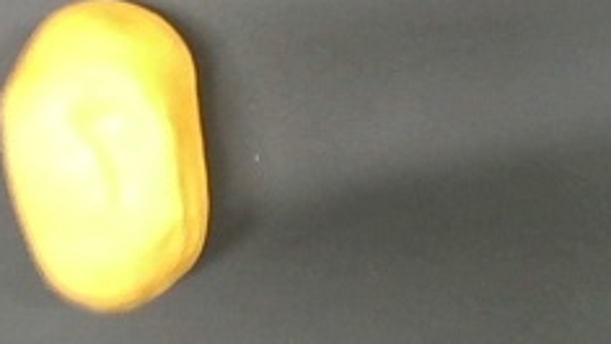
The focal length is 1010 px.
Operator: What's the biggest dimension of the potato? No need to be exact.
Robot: Probably 4 inches.
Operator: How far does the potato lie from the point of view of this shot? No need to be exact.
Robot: About 11 inches.
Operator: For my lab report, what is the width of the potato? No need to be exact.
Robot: Looks like 2 inches.
